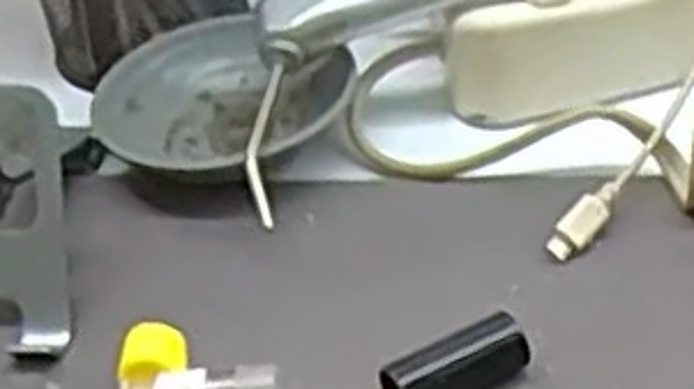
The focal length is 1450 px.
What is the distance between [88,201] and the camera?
0.495 m

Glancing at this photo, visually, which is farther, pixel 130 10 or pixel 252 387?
pixel 130 10

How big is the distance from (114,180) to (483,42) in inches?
5.34

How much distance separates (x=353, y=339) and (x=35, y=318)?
97mm

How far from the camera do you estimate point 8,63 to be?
0.576 meters

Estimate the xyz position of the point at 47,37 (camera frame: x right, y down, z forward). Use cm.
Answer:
(-11.7, -6.1, 58.0)

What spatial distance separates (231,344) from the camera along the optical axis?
0.426m

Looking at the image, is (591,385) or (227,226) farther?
(227,226)

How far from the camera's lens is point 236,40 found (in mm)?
531

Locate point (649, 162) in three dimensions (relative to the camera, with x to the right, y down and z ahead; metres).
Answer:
(0.096, -0.010, 0.457)

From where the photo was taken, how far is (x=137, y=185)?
0.508 meters

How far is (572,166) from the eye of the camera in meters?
0.461

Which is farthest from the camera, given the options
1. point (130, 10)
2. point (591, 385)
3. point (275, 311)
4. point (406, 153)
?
point (130, 10)

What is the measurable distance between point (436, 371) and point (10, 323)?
135 millimetres

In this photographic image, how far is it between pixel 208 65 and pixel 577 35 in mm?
134

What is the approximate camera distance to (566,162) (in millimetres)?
463

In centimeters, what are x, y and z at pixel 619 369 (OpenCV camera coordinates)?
(7.6, 4.9, 39.8)

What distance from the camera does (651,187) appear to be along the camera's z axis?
0.457 meters

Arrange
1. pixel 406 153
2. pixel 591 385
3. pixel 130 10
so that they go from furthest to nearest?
pixel 130 10 → pixel 406 153 → pixel 591 385

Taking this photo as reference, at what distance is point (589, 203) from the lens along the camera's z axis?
1.444 feet

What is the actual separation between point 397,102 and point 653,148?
0.338 ft

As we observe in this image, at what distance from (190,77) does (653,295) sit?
7.53 inches

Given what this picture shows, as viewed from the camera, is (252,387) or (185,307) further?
(185,307)
